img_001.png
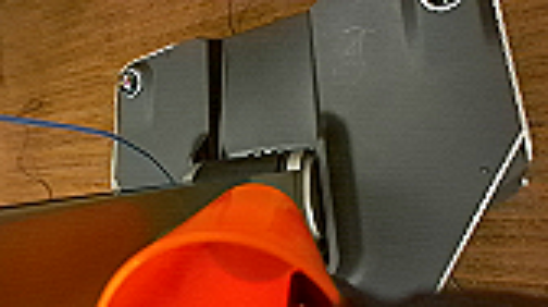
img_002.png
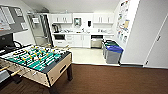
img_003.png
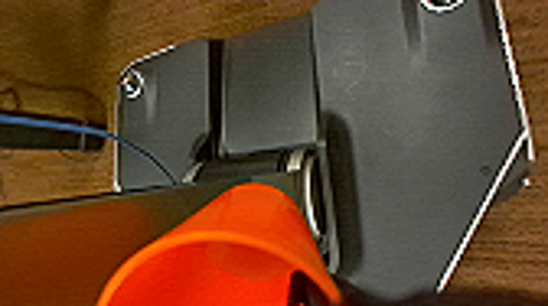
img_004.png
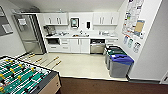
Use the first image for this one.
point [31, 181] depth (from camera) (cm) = 113.2
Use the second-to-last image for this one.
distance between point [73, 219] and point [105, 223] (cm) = 1.4
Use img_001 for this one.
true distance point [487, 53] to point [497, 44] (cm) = 1.5
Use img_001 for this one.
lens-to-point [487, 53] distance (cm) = 35.3
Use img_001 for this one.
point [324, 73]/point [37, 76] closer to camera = point [324, 73]
